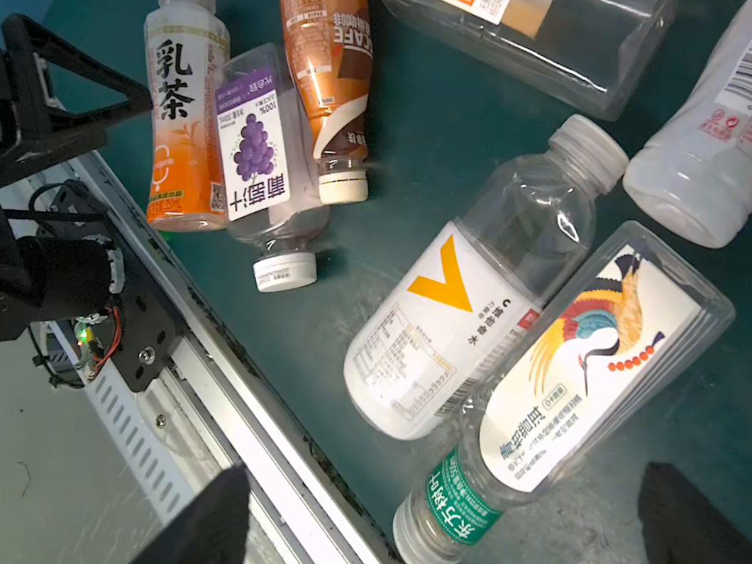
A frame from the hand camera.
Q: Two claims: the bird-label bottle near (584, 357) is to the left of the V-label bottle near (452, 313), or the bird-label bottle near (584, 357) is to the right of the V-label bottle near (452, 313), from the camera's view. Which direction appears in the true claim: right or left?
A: right
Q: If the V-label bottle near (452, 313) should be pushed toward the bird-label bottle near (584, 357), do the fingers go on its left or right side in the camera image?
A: left
